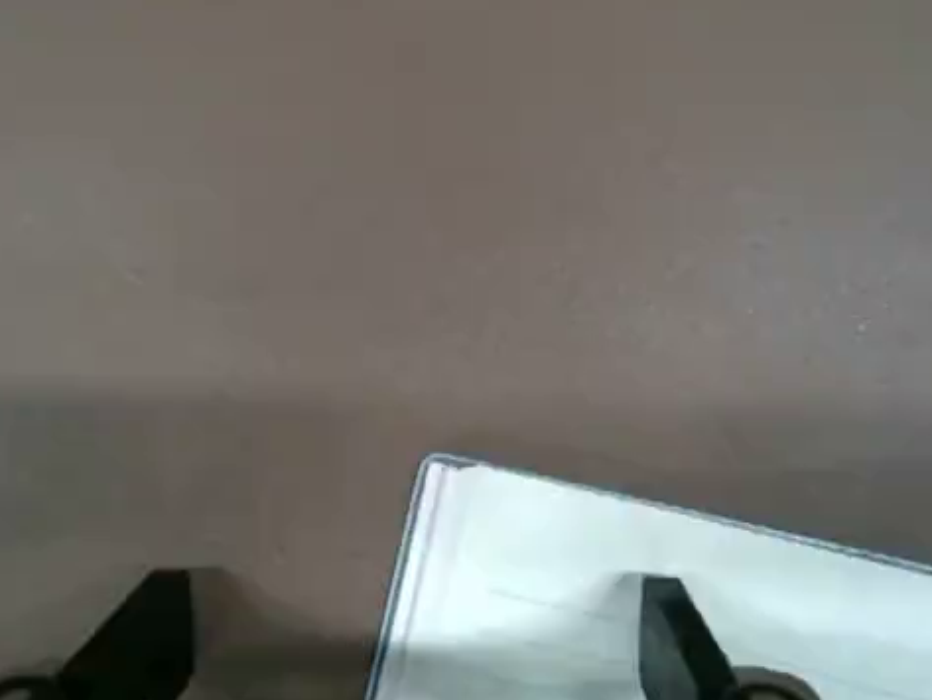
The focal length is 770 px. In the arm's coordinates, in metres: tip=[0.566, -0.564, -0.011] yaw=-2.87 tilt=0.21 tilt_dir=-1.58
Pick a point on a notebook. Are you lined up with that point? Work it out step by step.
Notebook: at (503, 689)
Where the gripper would land: (420, 584)
Error right in the image: about 0.016 m
Error up in the image: about -0.017 m
Image right, in the arm's axes = (cos(yaw), sin(yaw)) = (cos(-2.87), sin(-2.87)) = (-0.963, -0.268)
Image up, in the arm's axes = (-sin(yaw), cos(yaw)) = (0.268, -0.963)
Move = error right * image right + error up * image up = 0.016 * (-0.963, -0.268) + (-0.017) * (0.268, -0.963) = (-0.020, 0.012) m
Goal = tip + move = (0.566, -0.564) + (-0.020, 0.012) = (0.546, -0.552) m
Distance to move = sqrt((-0.020)^2 + 0.012^2) = 0.023 m
Lined up (within 0.02 m)? 0.023 >= 0.02, so no
